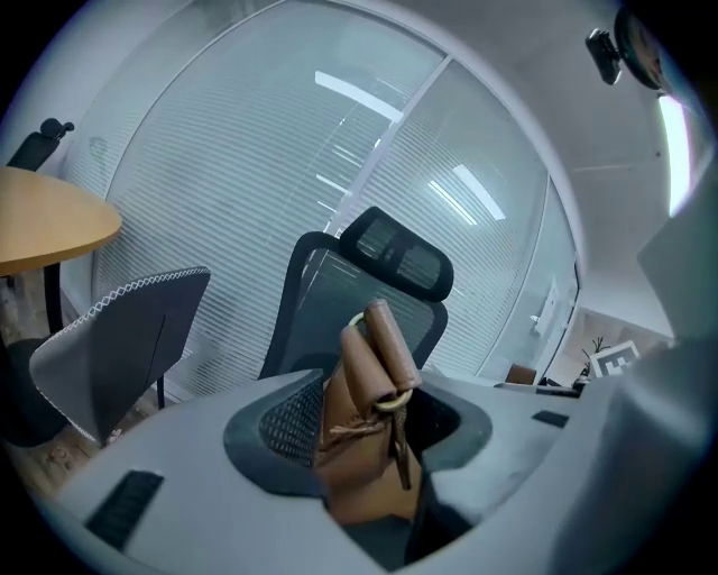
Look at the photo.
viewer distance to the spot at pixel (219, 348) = 20 in.
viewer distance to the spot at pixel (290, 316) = 15 in.
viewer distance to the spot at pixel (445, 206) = 24 in.
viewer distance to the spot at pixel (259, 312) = 20 in.
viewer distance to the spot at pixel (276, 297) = 20 in.
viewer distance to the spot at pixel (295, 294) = 16 in.
